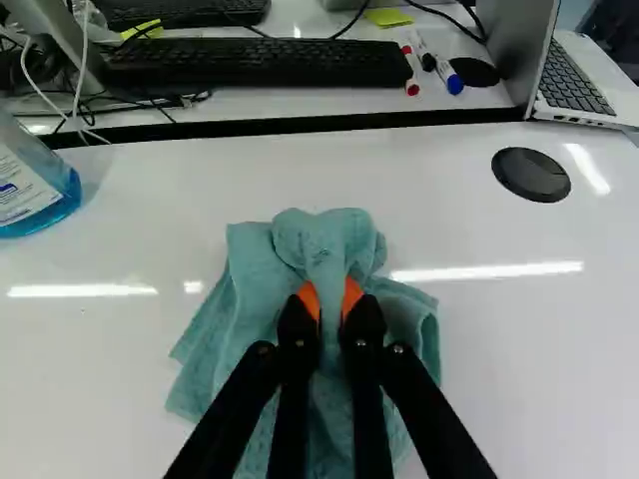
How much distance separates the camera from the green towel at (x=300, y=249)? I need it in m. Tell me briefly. 0.165 m or so.
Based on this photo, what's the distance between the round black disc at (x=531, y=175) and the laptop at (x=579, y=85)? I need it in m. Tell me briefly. Somewhere around 0.219 m.
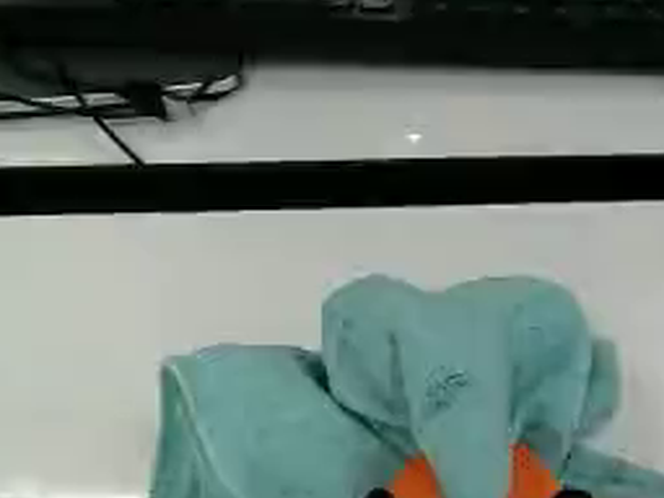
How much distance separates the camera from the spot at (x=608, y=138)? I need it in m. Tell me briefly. 0.294 m or so.
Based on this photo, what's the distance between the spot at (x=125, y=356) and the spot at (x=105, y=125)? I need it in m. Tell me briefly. Somewhere around 0.128 m.
